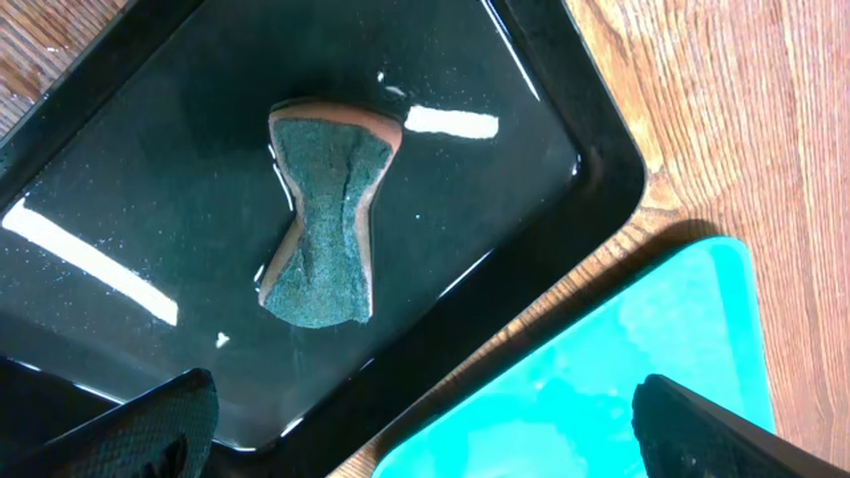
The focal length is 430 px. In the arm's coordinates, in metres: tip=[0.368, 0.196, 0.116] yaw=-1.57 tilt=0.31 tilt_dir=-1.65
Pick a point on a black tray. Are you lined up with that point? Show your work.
Black tray: at (583, 146)
Where the gripper would land: (354, 222)
Error right in the image ~ 0.120 m
Error up in the image ~ 0.016 m
Image right, in the arm's axes = (cos(yaw), sin(yaw)) = (cos(-1.57), sin(-1.57)) = (0.001, -1.000)
Image up, in the arm's axes = (-sin(yaw), cos(yaw)) = (1.000, 0.001)
Move = error right * image right + error up * image up = 0.120 * (0.001, -1.000) + 0.016 * (1.000, 0.001) = (0.016, -0.120) m
Target = tip + move = (0.368, 0.196) + (0.016, -0.120) = (0.384, 0.076) m
Length of the move = sqrt(0.016**2 + (-0.120)**2) = 0.121 m
Lined up (within 0.02 m)? 0.121 >= 0.02, so no
